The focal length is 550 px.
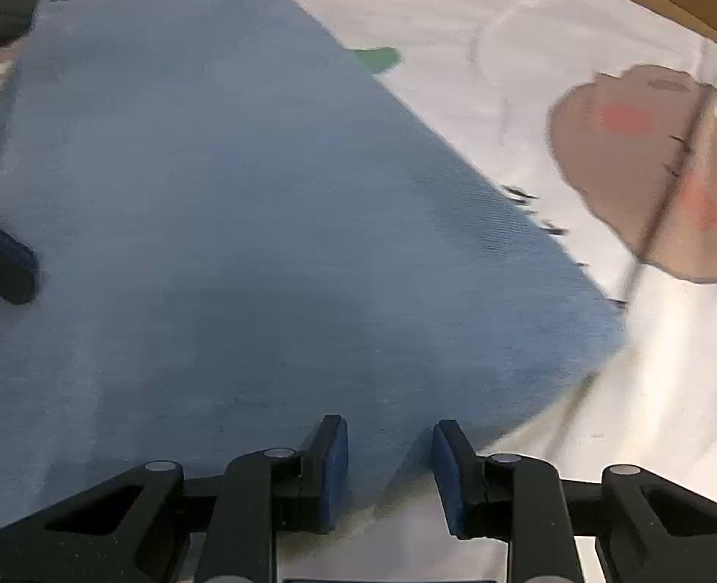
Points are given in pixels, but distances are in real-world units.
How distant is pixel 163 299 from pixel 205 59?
0.205 meters

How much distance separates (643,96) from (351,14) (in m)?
0.252

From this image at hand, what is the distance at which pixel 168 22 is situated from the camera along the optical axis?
0.377m

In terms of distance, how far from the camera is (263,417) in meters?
0.187

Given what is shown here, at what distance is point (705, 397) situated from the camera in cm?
18.4

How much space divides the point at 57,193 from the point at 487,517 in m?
0.288

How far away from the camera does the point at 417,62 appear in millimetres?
368

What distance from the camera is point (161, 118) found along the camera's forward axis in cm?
31.2

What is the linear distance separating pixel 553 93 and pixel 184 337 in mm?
276

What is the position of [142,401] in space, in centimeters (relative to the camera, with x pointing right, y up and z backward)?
(-8.3, -4.1, -19.5)

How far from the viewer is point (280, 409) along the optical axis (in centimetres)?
18.8

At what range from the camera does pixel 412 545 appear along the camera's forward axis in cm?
16.1

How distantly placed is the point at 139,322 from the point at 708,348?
0.242m

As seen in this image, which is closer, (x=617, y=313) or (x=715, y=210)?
(x=617, y=313)

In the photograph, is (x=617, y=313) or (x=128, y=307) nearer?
(x=617, y=313)

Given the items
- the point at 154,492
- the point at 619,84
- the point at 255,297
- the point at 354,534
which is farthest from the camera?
the point at 619,84

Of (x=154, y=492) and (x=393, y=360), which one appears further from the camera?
(x=393, y=360)

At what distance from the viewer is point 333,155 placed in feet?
0.896

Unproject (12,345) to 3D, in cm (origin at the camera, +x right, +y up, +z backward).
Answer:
(-15.8, -2.3, -21.3)

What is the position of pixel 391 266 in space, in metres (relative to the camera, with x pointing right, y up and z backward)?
(0.014, 0.010, -0.223)

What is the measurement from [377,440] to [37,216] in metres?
0.227

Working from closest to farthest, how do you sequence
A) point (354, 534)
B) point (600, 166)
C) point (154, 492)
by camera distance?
point (154, 492)
point (354, 534)
point (600, 166)

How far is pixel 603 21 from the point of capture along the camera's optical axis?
1.359 feet
